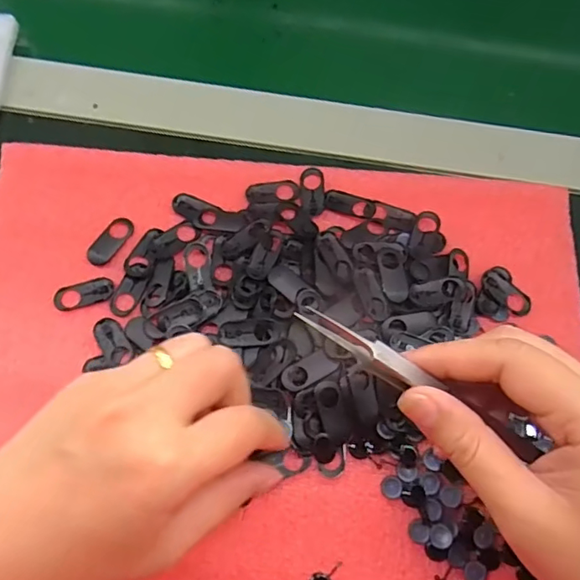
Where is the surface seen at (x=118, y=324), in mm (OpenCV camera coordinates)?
(-91, 19, 291)

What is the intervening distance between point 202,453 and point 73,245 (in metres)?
0.168

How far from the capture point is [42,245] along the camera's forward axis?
30.5 centimetres

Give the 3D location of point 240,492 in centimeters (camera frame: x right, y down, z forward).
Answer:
(-2.1, 8.6, 23.1)

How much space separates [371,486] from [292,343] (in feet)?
0.266

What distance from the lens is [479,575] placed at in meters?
0.257

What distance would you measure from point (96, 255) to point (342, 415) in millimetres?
160

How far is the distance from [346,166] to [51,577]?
255 mm

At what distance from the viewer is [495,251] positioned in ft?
1.044

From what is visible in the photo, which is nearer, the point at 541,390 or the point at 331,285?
the point at 541,390

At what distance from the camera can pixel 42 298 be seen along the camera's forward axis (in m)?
0.295

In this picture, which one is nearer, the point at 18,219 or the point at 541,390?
the point at 541,390

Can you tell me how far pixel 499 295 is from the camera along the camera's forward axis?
30.5 cm

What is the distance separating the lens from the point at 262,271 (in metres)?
0.295

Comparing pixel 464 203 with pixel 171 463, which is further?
pixel 464 203

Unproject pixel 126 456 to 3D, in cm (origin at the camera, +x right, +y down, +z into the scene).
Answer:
(-5.4, 5.5, 18.0)

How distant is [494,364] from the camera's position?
20.2 cm

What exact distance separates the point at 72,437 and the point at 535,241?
0.270 meters

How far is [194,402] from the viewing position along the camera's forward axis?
0.205m

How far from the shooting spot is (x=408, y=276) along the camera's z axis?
29.9 centimetres

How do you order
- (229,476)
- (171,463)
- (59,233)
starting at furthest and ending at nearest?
(59,233)
(229,476)
(171,463)

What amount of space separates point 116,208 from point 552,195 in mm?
262

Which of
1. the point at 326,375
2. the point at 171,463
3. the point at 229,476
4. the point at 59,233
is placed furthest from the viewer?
the point at 59,233
